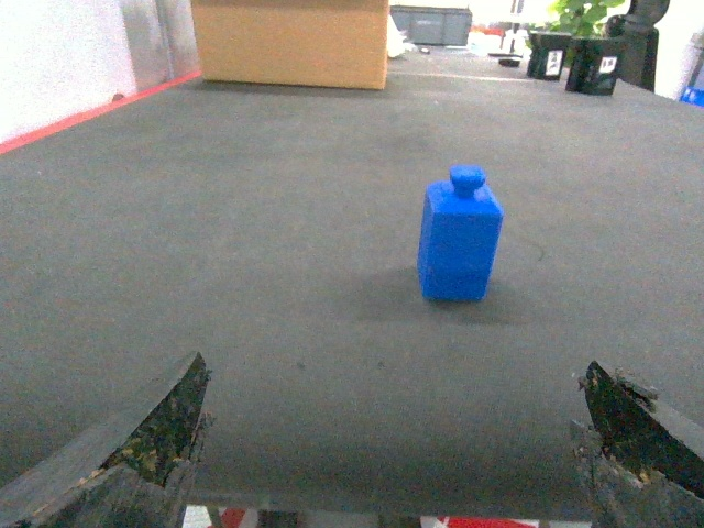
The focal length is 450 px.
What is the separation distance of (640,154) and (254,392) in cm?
70.4

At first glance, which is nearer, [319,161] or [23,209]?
[23,209]

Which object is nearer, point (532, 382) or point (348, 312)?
point (532, 382)

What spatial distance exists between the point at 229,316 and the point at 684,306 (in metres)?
0.33

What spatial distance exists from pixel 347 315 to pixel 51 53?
0.74 m

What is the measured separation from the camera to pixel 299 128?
73.3 centimetres

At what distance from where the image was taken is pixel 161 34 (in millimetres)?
1076

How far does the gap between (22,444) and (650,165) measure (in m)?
0.75

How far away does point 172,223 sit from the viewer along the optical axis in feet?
1.35

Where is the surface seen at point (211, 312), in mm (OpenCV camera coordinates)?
(-101, 25, 300)

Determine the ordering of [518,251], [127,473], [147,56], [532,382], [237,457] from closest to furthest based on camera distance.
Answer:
[127,473] < [237,457] < [532,382] < [518,251] < [147,56]

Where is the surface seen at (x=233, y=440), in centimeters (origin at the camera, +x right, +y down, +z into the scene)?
(-6.5, 8.3, 22.4)

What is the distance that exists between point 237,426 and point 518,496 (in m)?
0.14

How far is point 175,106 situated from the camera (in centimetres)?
84.9

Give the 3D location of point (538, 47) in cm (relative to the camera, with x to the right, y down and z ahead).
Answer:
(56.2, -73.0, 141.2)

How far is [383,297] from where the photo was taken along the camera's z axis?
32.0 centimetres

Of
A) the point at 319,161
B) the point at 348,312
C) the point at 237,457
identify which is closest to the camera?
the point at 237,457

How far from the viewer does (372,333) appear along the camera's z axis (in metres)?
0.29

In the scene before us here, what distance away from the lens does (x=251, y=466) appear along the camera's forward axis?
21.6cm

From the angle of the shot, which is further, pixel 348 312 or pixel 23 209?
pixel 23 209

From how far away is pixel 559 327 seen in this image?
0.30 m

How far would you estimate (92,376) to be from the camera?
0.25m

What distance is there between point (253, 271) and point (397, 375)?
15.0cm
